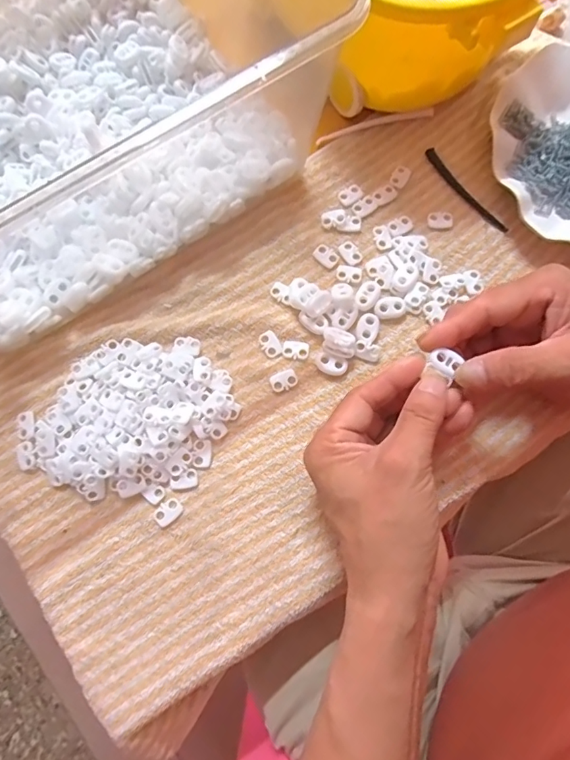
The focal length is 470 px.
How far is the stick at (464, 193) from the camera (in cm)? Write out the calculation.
Endpoints: (426, 149), (502, 232)
True size ≈ 8.5 cm
Apparent size = √((502 - 426)² + (232 - 149)²) = 113 px
Distance from the camera = focal length × true size / apparent size = 470 × 8.5 / 113 = 35.4 cm
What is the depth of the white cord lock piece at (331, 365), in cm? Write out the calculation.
Endpoints: (314, 359), (347, 370)
True size ≈ 2.4 cm
Apparent size = √((347 - 314)² + (370 - 359)²) = 35 px
Distance from the camera = focal length × true size / apparent size = 470 × 2.4 / 35 = 32.2 cm
